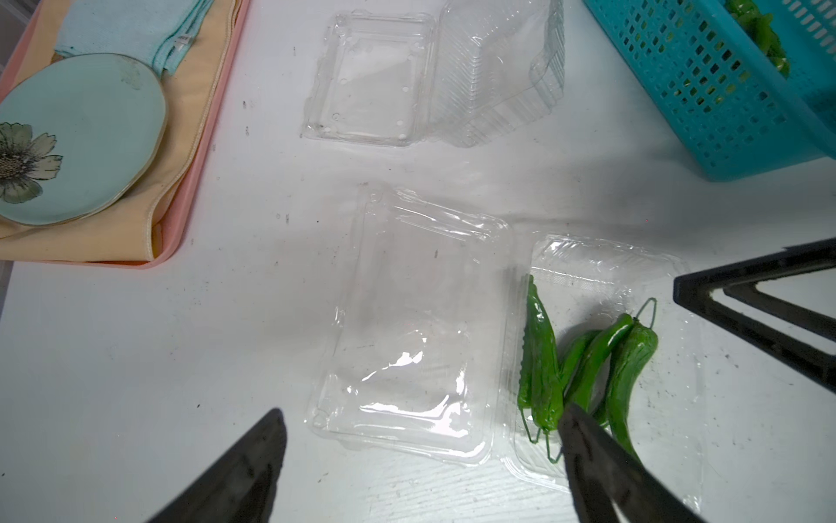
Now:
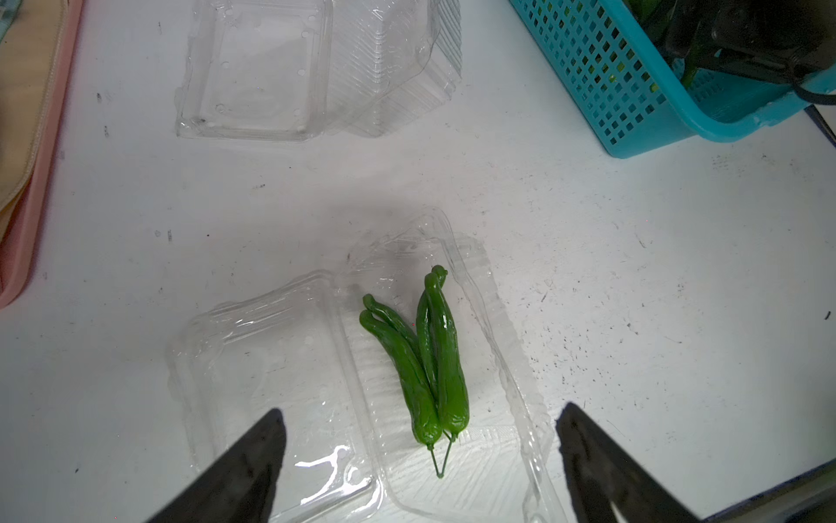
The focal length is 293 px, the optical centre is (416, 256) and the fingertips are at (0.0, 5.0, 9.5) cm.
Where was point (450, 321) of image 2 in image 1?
[545, 320]
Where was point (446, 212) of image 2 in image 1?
[530, 220]
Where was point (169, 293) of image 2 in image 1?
[282, 266]
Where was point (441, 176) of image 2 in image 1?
[527, 187]
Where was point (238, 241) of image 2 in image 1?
[342, 229]
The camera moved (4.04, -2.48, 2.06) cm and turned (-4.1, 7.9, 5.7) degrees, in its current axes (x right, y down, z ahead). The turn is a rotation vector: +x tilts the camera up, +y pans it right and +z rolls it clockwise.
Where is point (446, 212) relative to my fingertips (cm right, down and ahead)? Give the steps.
Same point in image 1: (530, 220)
Lens distortion: small
With the camera's turn undone = (530, 220) rotated by (4.1, -7.9, -5.7) degrees = (482, 192)
Parallax in x = 482 - 446 = 36 px
Pixels from centre = 482 - 416 = 66 px
Depth = (focal length * move right - pixels from centre * move ahead) / parallax = (293 * 4.04 - 66 * 2.06) / 36 = (1183.72 - 135.96) / 36 = 1047.76 / 36 = 29.1 cm
Right of the camera ≈ 2.9 cm
Down from the camera ≈ -4.1 cm
From the fingertips = (right, down, depth) - fingertips = (2.9, -4.1, 29.1) - (0.0, 5.0, 9.5) = (2.9, -9.1, 19.6) cm
If I closed now, would that point be between the fingertips? no
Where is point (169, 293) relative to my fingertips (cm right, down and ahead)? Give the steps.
Same point in image 1: (282, 266)
Lens distortion: small
With the camera's turn undone = (282, 266) rotated by (4.1, -7.9, -5.7) degrees = (231, 261)
Parallax in x = 231 - 169 = 62 px
Pixels from centre = 231 - 416 = -185 px
Depth = (focal length * move right - pixels from centre * move ahead) / parallax = (293 * 4.04 - (-185) * 2.06) / 62 = (1183.72 - (-381.1)) / 62 = 1564.82 / 62 = 25.2 cm
Right of the camera ≈ -21.3 cm
Down from the camera ≈ 3.0 cm
From the fingertips = (right, down, depth) - fingertips = (-21.3, 3.0, 25.2) - (0.0, 5.0, 9.5) = (-21.3, -2.0, 15.7) cm
If I closed now, would that point be between the fingertips? no
